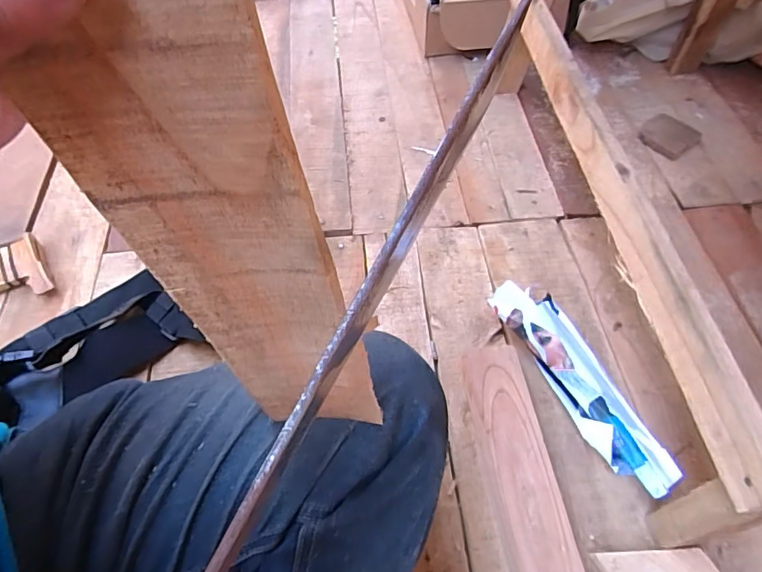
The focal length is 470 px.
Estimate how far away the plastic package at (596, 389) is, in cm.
53.4
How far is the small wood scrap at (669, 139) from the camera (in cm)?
78.3
